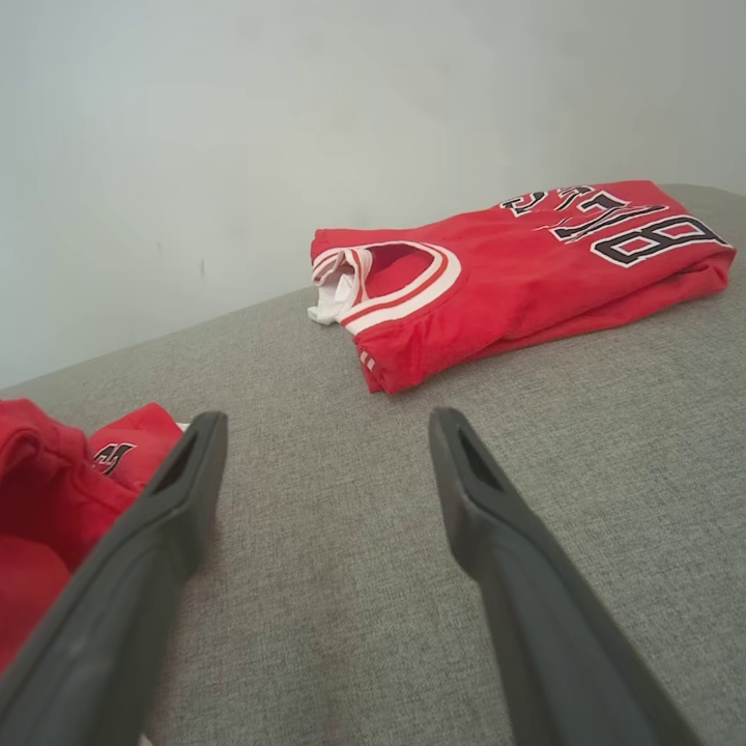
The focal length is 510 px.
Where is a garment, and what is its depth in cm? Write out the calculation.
Location: (546, 267)
Edges: (313, 319), (728, 244)
Size in the image = √((728 − 313)² + (319 − 244)²) = 422 px
Physical size ≈ 22.3 cm
Distance = focal length × physical size ÷ size in the image = 510 × 22.3 ÷ 422 = 27.0 cm
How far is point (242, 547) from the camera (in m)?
0.194
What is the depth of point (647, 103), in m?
0.497
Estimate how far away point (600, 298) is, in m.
0.239
